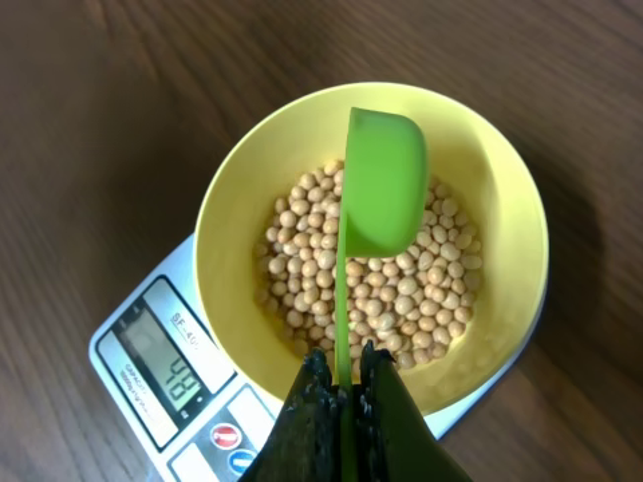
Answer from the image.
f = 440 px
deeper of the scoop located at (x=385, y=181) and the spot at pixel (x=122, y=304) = the spot at pixel (x=122, y=304)
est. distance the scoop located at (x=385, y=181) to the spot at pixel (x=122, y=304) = 169 millimetres
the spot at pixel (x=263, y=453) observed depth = 64 millimetres
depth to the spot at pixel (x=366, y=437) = 66 millimetres
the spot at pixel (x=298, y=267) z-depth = 180 millimetres
